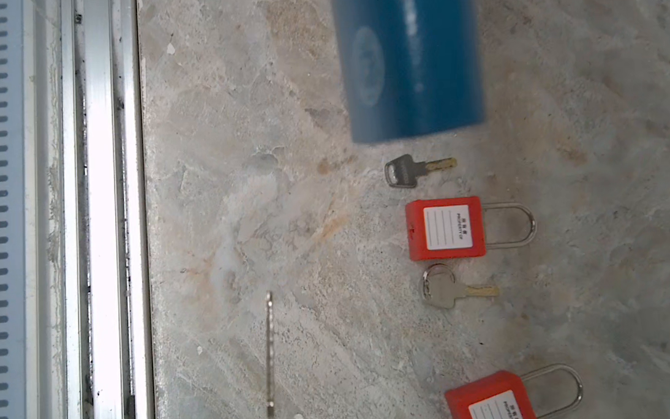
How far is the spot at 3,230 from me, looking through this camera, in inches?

roughly 10.6 inches

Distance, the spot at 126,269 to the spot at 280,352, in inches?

roughly 5.1 inches

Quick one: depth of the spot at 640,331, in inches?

roughly 13.1 inches

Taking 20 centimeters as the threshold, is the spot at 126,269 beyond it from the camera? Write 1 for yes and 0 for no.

1

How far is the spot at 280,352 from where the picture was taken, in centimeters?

roughly 29.3 centimeters

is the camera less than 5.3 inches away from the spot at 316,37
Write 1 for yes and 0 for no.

0

